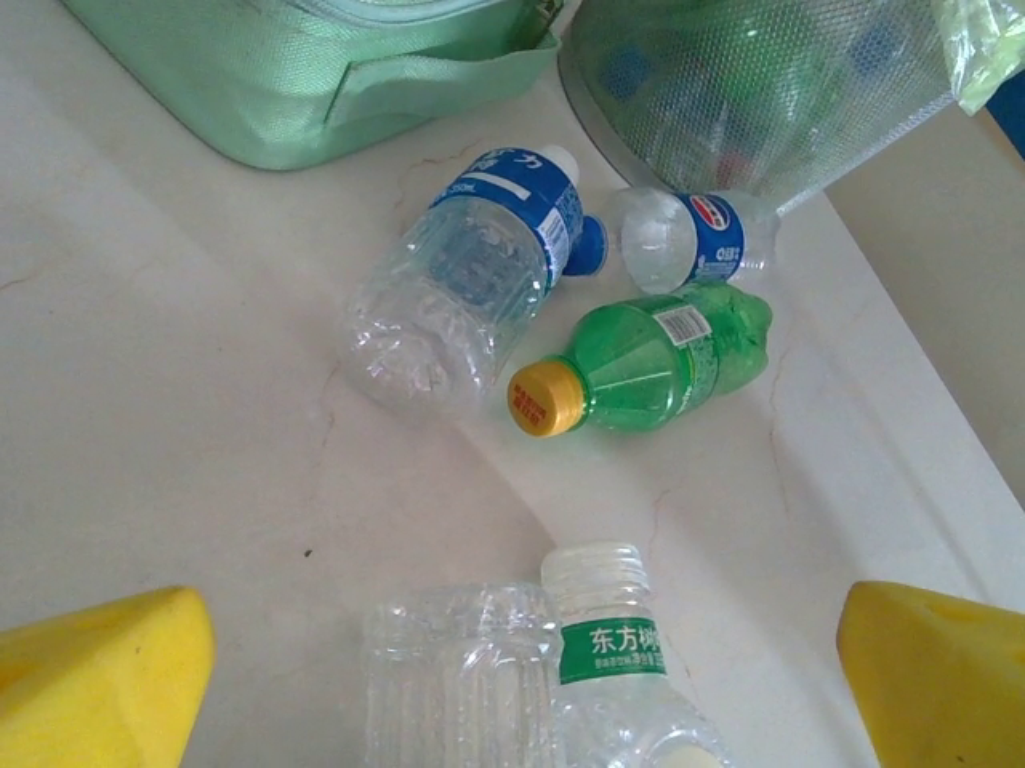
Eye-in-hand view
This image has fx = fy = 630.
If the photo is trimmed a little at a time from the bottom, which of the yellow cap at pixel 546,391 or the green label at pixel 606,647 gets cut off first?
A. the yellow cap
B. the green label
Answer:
B.
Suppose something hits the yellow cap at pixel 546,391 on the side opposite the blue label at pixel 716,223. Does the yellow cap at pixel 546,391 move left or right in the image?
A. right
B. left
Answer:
A.
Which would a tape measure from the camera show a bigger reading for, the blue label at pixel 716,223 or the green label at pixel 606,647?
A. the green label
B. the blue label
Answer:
B.
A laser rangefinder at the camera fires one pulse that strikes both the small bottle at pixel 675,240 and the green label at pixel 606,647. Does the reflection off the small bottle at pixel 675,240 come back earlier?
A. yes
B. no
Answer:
B.
